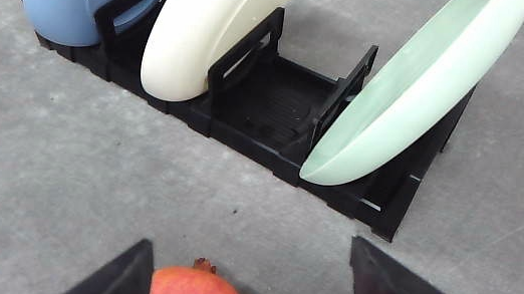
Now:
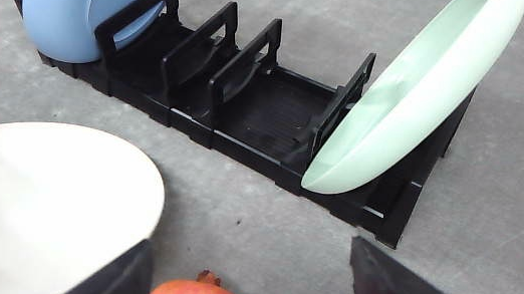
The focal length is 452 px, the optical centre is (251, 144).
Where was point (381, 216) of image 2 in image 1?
[379, 209]
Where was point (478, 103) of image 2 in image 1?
[478, 100]
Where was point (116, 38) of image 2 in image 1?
[116, 22]
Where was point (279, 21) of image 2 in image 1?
[282, 10]
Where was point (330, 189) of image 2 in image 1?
[328, 180]
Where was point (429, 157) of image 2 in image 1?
[428, 150]
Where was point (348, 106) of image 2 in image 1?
[349, 99]
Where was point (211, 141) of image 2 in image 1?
[209, 130]
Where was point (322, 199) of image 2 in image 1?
[320, 190]
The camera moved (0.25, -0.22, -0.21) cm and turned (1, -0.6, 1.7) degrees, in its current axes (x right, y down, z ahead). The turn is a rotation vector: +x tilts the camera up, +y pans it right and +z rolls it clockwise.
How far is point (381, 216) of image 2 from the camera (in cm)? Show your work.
In image 1: (379, 209)
Lens distortion: small
Corrected for the turn = (379, 209) rotated by (-1, 0.6, -1.7) degrees = (386, 213)
Parallax in x = 386 - 381 = 5 px, too small to triangulate
Depth by eye ≈ 33.5 cm
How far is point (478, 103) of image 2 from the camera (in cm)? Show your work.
In image 1: (478, 100)
Lens distortion: small
Corrected for the turn = (478, 100) rotated by (-1, 0.6, -1.7) degrees = (482, 101)
Parallax in x = 482 - 478 = 4 px, too small to triangulate
Depth by eye ≈ 43.8 cm
